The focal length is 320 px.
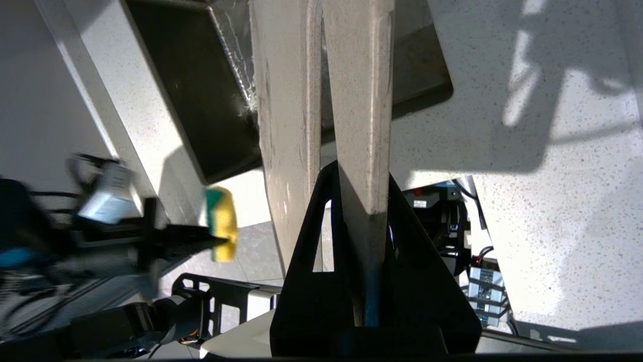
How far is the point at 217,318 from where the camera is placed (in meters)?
0.68

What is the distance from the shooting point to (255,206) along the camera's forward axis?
1.977 feet

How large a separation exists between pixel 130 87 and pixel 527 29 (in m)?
0.71

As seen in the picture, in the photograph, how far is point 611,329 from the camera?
0.41 metres

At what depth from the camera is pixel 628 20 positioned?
314 mm

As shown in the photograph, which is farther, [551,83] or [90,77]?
[90,77]

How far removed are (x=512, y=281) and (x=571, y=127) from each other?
0.22m

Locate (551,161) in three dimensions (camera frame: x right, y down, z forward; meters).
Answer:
(0.274, -0.023, 0.383)

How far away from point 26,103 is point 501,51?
0.84 metres

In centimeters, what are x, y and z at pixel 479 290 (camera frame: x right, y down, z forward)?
(51.0, 36.1, 104.9)

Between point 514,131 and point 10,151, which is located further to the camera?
point 10,151

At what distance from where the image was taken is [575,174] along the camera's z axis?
0.38m

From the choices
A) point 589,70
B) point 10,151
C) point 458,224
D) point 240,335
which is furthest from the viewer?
point 458,224

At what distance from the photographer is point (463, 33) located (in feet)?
1.27

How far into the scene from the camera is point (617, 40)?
0.33 m

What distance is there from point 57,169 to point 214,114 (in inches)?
12.64

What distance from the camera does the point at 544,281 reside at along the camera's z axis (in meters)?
0.43

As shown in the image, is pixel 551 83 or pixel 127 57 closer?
pixel 551 83

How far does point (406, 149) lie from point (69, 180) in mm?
662

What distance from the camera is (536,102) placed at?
0.37 metres

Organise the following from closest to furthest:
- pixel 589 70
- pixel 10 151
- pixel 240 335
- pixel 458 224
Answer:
1. pixel 589 70
2. pixel 240 335
3. pixel 10 151
4. pixel 458 224

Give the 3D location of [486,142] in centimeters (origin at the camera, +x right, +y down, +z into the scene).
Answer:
(20.7, -5.0, 40.9)

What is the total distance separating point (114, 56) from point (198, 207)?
361 millimetres
